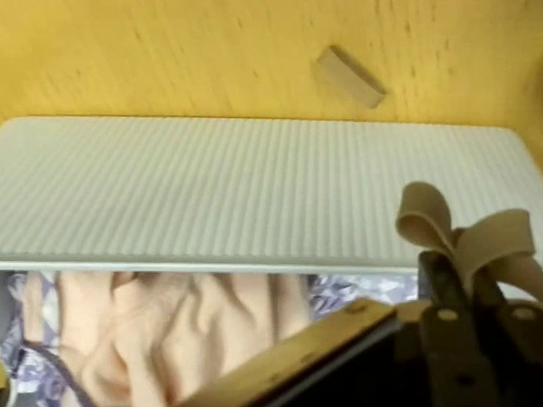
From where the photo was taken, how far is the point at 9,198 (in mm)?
342

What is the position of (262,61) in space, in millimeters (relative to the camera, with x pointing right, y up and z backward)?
(-5, 91, -386)

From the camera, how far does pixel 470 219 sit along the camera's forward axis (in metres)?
0.31

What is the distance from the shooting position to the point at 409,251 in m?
0.28

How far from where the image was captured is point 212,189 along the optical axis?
339 mm

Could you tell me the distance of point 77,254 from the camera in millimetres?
297

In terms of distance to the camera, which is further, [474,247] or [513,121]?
[513,121]

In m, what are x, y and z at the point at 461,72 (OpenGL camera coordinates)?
(0.124, 0.086, -0.373)

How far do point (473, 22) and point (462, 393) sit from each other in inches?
12.38

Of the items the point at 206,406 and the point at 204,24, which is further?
the point at 204,24

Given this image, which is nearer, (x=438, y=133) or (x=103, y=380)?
(x=103, y=380)

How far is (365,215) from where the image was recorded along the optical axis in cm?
31.3

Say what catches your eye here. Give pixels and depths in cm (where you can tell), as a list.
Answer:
- white bin (227, 190): 33.8 cm
- loose band (351, 78)
- tan band (494, 238)
- peach cloth (163, 343): 33.3 cm
- purple patterned cloth (362, 290)

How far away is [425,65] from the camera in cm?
37.4

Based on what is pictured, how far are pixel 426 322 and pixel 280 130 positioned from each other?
0.940 ft

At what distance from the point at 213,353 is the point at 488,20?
0.26 m

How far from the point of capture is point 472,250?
15.7cm

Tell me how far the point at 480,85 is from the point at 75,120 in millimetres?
271
